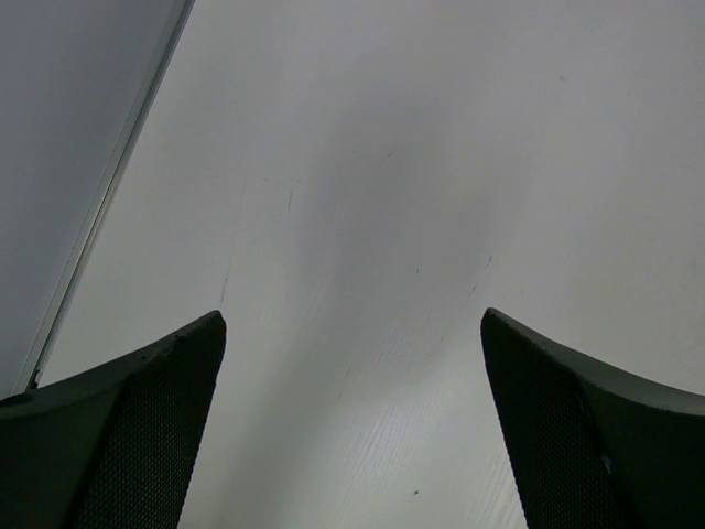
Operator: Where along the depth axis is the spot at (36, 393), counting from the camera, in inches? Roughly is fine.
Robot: Approx. 3 in
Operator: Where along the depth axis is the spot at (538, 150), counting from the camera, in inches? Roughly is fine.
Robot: Approx. 13 in
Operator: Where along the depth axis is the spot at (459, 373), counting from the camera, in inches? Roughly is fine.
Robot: Approx. 13 in
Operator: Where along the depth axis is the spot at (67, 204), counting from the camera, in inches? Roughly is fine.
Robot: Approx. 15 in
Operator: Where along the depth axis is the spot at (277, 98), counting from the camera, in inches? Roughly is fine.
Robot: Approx. 14 in
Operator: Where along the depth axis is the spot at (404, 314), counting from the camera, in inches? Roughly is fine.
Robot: Approx. 13 in
